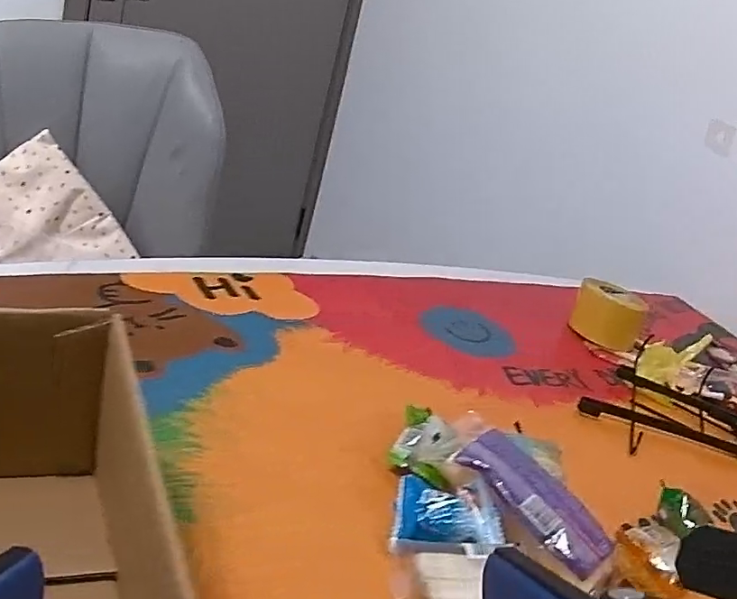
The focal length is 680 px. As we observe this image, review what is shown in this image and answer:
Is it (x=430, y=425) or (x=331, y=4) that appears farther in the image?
(x=331, y=4)

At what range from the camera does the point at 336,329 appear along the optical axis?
556mm

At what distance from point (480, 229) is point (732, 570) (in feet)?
4.553

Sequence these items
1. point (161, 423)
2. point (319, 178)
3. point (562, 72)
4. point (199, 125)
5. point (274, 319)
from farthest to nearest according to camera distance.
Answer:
point (319, 178) > point (562, 72) > point (199, 125) > point (274, 319) > point (161, 423)

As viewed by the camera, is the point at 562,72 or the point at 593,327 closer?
the point at 593,327

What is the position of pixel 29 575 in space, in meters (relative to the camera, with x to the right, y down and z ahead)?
(-0.065, 0.053, 0.111)

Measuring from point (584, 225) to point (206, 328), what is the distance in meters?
0.942

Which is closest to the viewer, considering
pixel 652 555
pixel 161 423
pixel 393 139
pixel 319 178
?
pixel 652 555

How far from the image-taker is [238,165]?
2.097 meters

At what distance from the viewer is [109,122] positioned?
101.8 centimetres

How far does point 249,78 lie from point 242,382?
171.5cm

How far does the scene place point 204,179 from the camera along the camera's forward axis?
1.011 metres

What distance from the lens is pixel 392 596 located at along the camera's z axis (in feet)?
1.019

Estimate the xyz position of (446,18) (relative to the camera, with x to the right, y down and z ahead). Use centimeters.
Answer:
(21.6, -72.3, 162.4)

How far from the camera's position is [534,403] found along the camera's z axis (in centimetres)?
53.6

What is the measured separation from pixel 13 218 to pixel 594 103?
104.5 cm

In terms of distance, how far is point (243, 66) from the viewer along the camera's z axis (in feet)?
6.382

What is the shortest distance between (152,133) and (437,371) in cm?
71.3

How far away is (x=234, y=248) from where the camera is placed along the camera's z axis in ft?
7.311

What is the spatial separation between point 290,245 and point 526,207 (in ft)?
3.607

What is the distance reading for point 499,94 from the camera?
4.819ft

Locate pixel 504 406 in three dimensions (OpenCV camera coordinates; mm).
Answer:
(108, 81, 518)

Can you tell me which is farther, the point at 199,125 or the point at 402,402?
the point at 199,125
